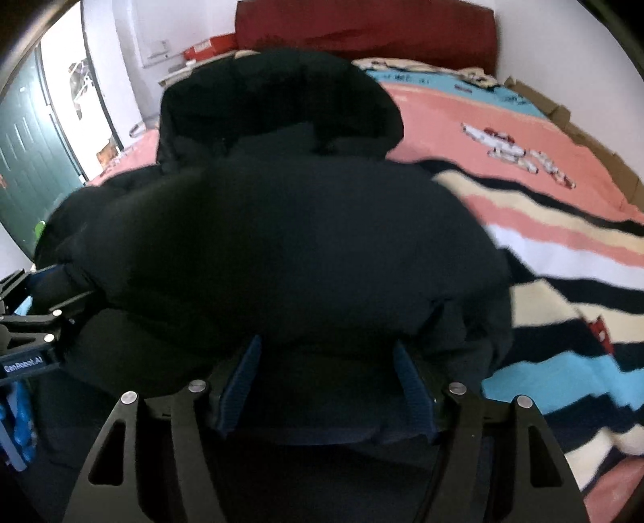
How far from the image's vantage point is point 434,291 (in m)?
0.113

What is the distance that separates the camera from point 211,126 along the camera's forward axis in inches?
10.39

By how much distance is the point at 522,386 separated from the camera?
0.118 meters

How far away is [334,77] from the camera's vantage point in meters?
0.237

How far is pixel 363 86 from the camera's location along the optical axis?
24.6cm

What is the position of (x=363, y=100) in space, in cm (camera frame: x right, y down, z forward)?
(4.6, -22.0, 25.7)

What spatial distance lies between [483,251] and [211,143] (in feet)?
0.994

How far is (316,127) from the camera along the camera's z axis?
0.259m

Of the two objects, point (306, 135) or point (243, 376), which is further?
point (306, 135)

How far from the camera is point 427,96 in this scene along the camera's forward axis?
54.6 centimetres

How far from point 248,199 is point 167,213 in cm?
4.5

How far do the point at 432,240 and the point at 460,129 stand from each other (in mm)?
470

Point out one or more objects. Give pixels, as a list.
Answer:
- green door [25, 160]

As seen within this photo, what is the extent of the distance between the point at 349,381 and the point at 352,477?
4.8 centimetres

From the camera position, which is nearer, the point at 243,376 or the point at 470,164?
the point at 243,376

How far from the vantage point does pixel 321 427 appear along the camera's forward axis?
0.300ft

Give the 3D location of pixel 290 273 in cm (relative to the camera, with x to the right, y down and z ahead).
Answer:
(-1.7, 0.0, 11.3)

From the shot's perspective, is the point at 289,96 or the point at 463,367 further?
the point at 289,96
